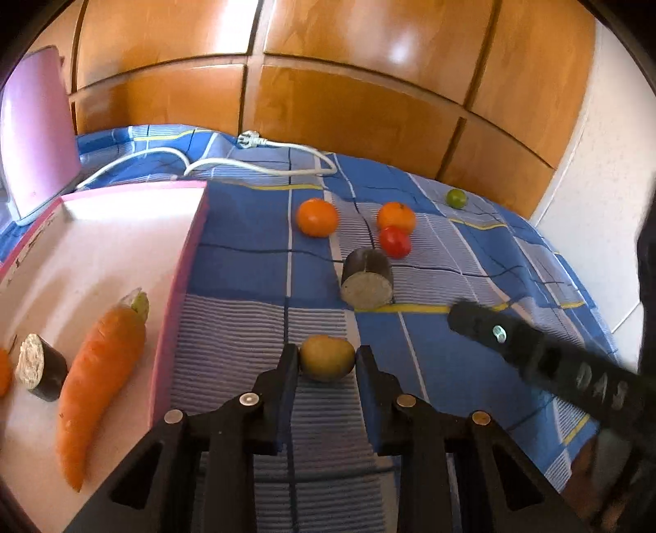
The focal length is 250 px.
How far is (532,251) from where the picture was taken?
339 mm

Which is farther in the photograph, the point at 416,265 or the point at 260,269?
the point at 416,265

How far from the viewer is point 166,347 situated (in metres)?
0.097

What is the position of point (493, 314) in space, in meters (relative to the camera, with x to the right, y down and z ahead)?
(0.082, 0.014, 0.103)

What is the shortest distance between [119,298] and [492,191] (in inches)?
27.06

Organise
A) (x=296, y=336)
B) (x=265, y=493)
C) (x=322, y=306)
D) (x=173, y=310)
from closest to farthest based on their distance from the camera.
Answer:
(x=265, y=493) → (x=173, y=310) → (x=296, y=336) → (x=322, y=306)

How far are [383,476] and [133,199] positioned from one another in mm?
281

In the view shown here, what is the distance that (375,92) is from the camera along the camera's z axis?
323 millimetres

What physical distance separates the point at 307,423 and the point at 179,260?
0.355ft

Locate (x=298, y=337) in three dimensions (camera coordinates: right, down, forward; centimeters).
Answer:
(-1.6, 3.0, 14.3)

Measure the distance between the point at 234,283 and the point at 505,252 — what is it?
331 mm

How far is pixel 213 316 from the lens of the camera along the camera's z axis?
0.139 meters

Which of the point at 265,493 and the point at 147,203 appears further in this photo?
the point at 147,203

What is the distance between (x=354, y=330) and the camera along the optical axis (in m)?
0.156

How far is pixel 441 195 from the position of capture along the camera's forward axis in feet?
1.219

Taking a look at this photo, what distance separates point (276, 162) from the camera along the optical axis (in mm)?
277

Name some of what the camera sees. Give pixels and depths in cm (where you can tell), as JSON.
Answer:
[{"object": "small yellow-brown potato", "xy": [327, 358], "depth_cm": 11.4}, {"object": "white wall", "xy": [615, 164]}, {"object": "green fruit", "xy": [456, 198], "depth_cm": 33.7}, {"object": "wooden wardrobe", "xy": [349, 103], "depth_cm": 33.6}, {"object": "white power cable", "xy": [273, 172]}, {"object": "carrot", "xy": [103, 386]}]

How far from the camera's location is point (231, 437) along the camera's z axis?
0.058m
